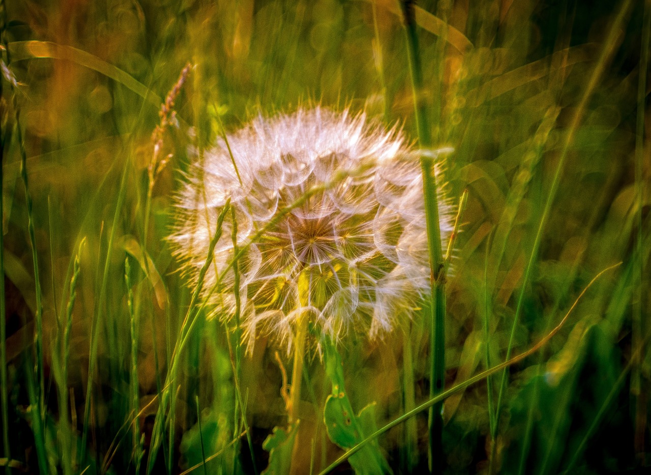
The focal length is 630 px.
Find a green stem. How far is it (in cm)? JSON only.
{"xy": [467, 382], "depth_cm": 13.7}
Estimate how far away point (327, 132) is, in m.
0.189
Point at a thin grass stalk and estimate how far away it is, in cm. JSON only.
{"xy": [100, 309], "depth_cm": 16.9}
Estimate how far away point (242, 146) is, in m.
0.193
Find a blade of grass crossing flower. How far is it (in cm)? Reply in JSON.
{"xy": [239, 342], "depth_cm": 14.9}
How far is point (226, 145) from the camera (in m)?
0.192
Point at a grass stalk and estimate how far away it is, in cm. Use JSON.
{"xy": [38, 309], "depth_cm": 15.3}
